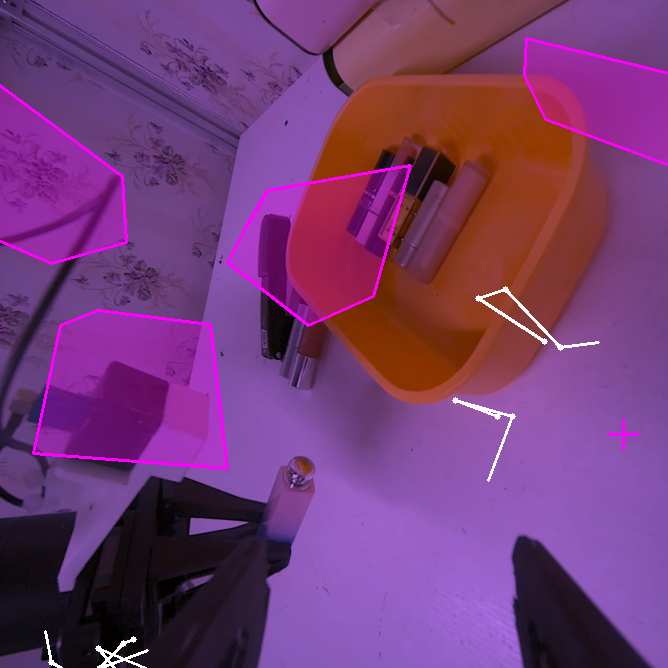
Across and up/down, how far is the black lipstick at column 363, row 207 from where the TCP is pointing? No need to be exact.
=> Left: 0.02 meters, up: 0.03 meters.
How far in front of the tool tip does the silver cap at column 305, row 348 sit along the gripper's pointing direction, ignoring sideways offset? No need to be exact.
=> Approx. 0.28 meters.
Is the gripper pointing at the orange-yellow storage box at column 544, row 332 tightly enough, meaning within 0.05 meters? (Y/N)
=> N.
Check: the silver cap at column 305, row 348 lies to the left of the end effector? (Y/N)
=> Y.
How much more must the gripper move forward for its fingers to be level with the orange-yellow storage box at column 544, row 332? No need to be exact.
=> Approx. 0.13 meters.
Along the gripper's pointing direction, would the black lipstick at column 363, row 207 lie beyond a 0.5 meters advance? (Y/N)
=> N.
